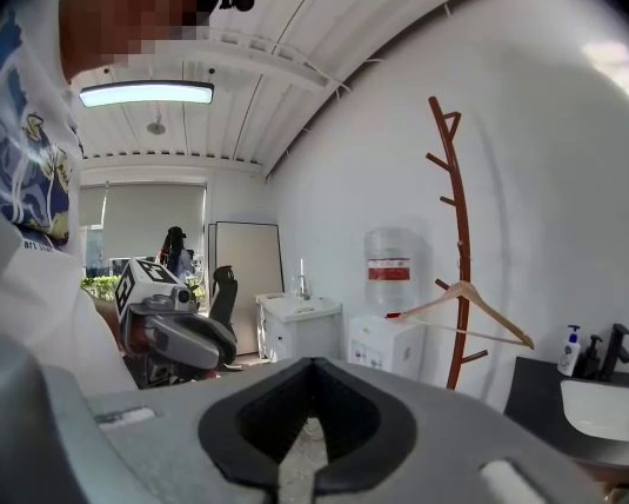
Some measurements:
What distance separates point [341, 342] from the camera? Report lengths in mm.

1328 millimetres

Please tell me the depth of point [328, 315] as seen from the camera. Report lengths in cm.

130.0 centimetres

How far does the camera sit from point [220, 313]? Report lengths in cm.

144.5 centimetres

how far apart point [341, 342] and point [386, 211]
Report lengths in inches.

41.2 inches

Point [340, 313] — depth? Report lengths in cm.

135.0 centimetres

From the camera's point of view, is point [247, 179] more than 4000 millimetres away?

No

